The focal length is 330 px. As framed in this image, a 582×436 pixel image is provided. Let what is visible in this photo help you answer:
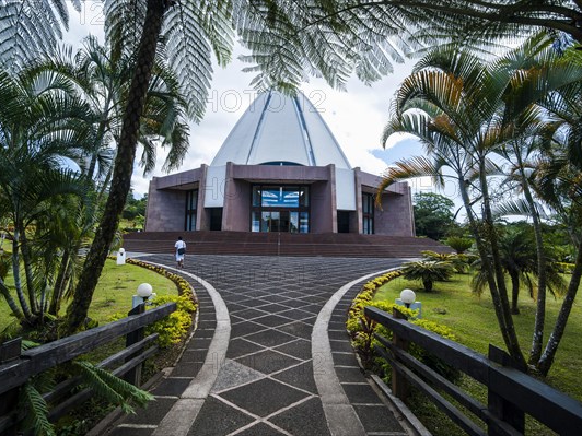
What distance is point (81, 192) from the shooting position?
11.9ft

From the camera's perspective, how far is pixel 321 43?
2.48 metres

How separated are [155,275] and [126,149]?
7828 mm

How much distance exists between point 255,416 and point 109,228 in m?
1.91

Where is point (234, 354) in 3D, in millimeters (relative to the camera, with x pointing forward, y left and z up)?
(3515, 613, -1485)

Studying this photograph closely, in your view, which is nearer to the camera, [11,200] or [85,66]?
[11,200]

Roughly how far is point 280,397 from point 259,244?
17904 millimetres

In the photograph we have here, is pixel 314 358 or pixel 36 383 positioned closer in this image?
pixel 36 383

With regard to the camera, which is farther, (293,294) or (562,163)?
(293,294)

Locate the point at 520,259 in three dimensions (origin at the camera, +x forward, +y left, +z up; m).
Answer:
(6.90, -4.77, -0.87)

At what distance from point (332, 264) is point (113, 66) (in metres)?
10.9

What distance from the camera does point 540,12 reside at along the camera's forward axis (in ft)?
5.50

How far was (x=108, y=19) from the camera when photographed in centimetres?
309

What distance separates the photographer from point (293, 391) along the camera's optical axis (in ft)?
8.95

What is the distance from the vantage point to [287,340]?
398 centimetres

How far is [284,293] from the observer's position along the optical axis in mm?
6827

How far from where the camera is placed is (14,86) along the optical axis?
3.76 metres

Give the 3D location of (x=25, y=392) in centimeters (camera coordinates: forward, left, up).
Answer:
(152, 126, -83)

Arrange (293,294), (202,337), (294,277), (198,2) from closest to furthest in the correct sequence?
1. (198,2)
2. (202,337)
3. (293,294)
4. (294,277)

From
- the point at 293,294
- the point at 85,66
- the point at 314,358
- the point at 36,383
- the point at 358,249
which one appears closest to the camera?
the point at 36,383

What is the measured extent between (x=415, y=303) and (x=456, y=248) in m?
9.62

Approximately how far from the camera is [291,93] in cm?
289

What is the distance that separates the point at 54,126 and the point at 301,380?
4.12 metres
